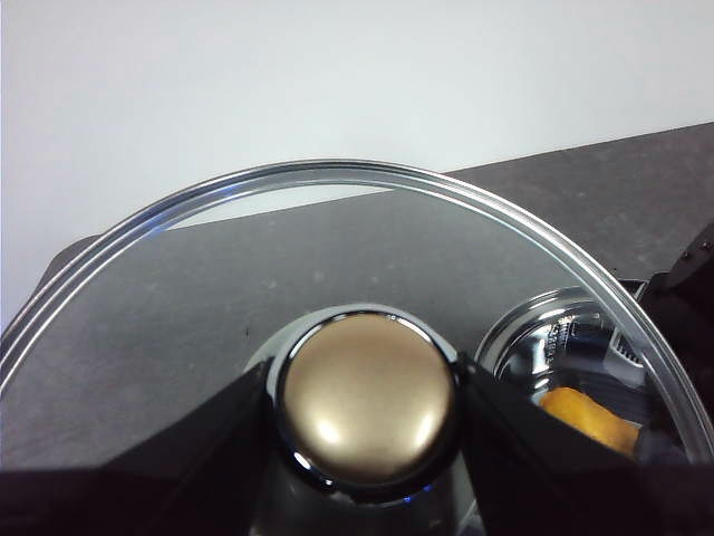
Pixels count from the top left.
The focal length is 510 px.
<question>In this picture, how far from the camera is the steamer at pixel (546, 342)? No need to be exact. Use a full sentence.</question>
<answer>The depth of the steamer at pixel (546, 342) is 42 centimeters.</answer>
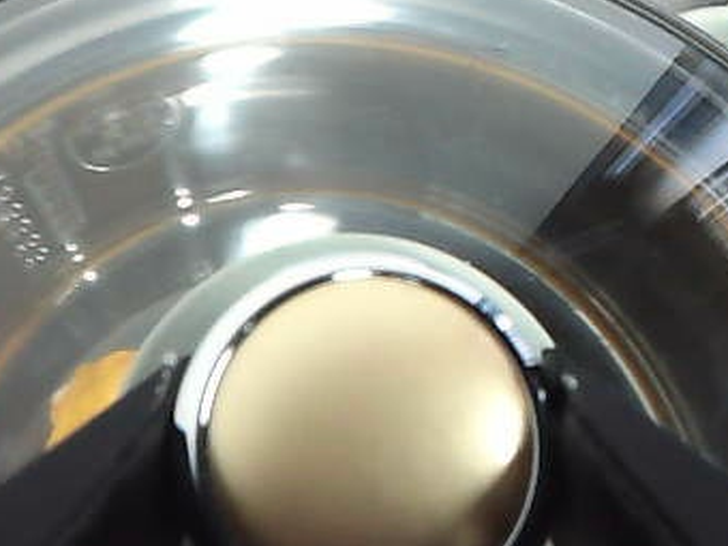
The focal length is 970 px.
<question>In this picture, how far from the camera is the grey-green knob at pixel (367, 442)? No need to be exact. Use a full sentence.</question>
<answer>The depth of the grey-green knob at pixel (367, 442) is 10 centimeters.</answer>
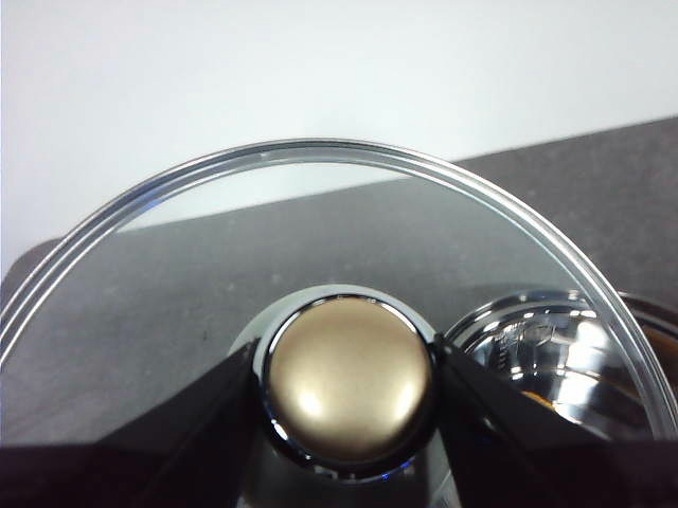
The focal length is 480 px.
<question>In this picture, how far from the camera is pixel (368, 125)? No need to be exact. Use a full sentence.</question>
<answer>The depth of pixel (368, 125) is 76 centimeters.</answer>
